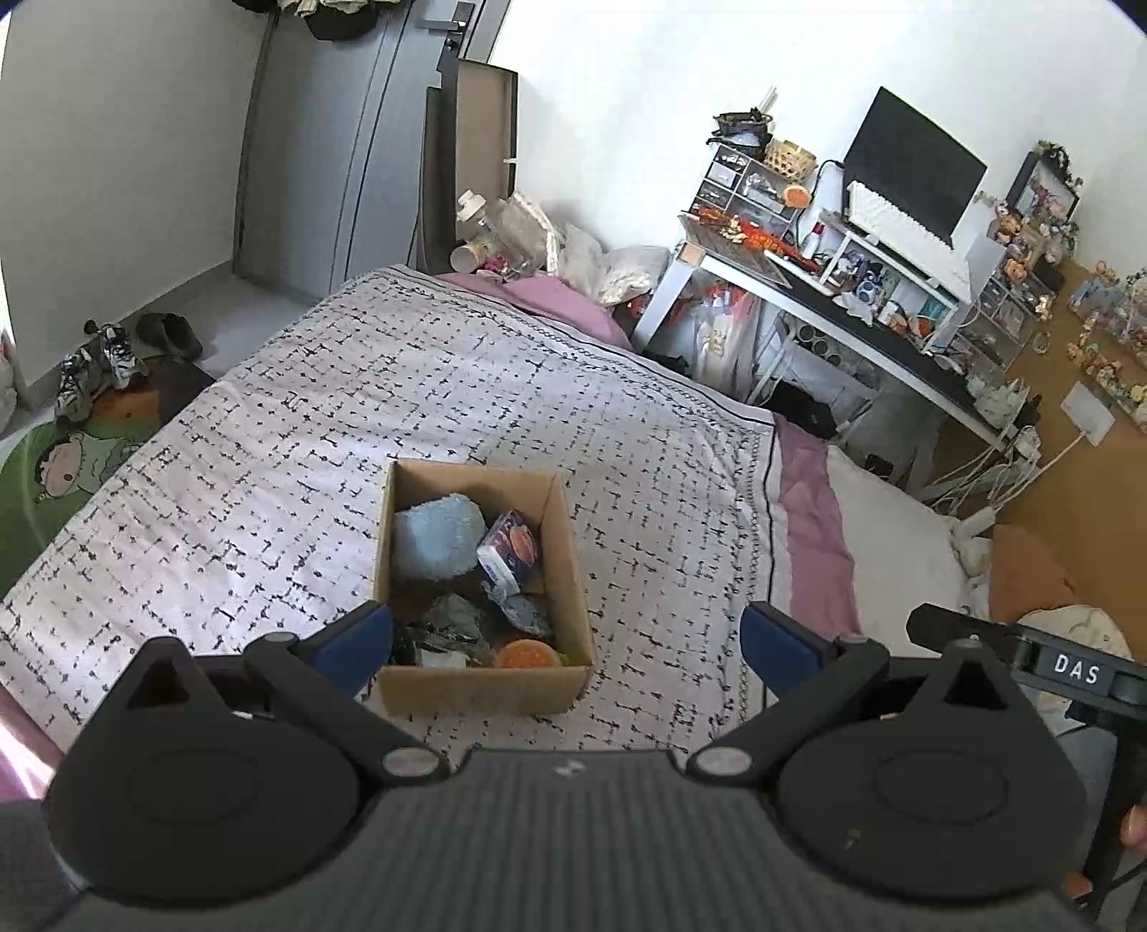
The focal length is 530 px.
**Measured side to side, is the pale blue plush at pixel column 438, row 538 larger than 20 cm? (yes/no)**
No.

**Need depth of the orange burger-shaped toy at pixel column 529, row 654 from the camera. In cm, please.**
41.0 cm.

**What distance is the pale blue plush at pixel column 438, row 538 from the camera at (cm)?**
42.1 cm.

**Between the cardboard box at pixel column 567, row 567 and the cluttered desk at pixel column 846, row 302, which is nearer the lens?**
The cardboard box.

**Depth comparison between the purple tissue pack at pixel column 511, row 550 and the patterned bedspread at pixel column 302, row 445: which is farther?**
The patterned bedspread.

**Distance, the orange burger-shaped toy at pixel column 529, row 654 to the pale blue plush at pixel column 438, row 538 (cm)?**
11.9 cm.

